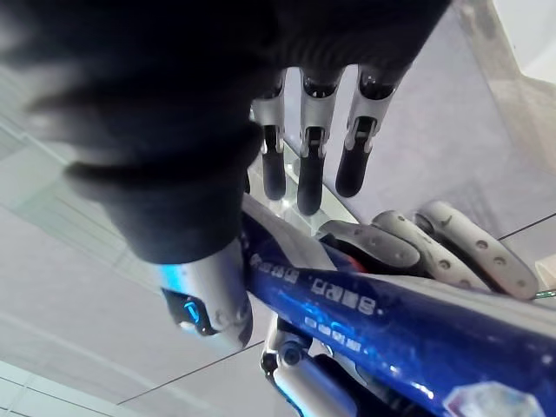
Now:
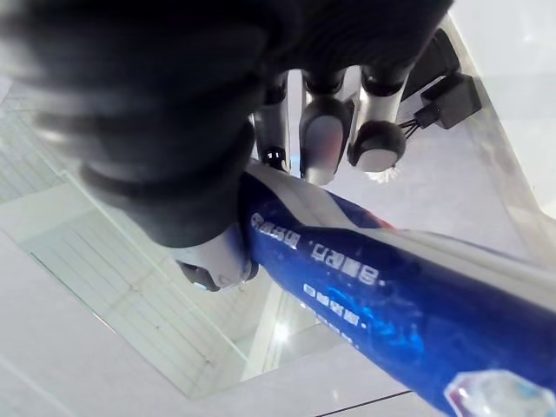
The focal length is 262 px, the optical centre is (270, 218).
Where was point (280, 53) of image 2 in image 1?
on the gripper
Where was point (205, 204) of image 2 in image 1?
on the gripper
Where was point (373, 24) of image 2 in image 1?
on the gripper
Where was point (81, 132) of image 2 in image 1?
on the gripper
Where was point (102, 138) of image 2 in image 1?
on the gripper
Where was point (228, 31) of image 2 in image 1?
on the gripper
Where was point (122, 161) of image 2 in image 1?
on the gripper
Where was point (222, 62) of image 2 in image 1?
on the gripper
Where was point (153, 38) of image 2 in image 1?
on the gripper
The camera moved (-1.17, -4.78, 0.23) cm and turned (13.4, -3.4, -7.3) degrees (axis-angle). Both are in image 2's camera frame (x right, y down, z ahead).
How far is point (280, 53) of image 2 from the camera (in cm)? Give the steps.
In image 1: it moves with the camera, so can't triangulate
Depth by eye ≈ 5.7 cm
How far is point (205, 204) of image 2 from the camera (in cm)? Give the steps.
In image 1: it moves with the camera, so can't triangulate
Depth by eye ≈ 7.2 cm
